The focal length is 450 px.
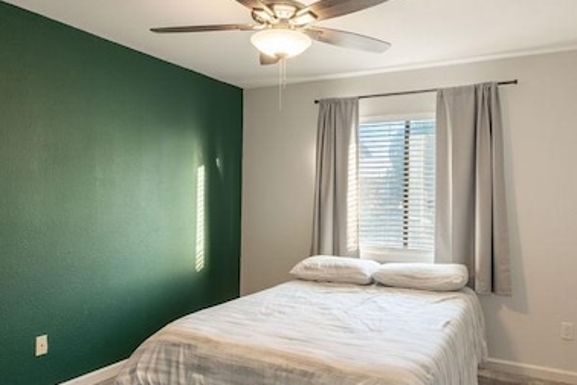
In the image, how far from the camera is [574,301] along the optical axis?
120 inches

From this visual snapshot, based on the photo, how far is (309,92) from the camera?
4.24m

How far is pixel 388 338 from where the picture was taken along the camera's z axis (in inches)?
81.7

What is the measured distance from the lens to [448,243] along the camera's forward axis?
3.42 meters

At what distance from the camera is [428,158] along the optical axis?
3650 mm

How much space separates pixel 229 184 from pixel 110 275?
1507 mm

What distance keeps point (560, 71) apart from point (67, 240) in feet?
11.9

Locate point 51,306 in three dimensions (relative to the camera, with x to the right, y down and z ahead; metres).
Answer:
(-1.50, 0.73, 2.99)

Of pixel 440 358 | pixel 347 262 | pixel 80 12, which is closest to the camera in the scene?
pixel 440 358

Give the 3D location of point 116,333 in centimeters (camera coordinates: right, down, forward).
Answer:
(-125, 105, 340)

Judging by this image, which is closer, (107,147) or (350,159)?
(107,147)

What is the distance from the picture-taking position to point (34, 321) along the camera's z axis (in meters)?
2.89

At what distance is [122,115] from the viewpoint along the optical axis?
11.3 feet

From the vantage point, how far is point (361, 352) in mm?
1898

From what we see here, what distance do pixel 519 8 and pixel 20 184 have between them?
3.13m

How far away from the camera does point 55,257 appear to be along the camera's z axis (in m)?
3.01

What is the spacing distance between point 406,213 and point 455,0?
5.90 feet

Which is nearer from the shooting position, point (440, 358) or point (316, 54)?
point (440, 358)

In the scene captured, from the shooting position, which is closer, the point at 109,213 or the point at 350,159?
the point at 109,213

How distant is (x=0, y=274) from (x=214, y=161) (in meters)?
2.00

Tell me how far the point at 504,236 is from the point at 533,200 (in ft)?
1.12

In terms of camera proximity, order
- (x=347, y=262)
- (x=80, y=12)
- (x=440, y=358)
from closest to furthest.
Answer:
(x=440, y=358) → (x=80, y=12) → (x=347, y=262)

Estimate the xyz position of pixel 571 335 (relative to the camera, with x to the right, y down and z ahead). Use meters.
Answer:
(2.05, 1.03, 3.05)
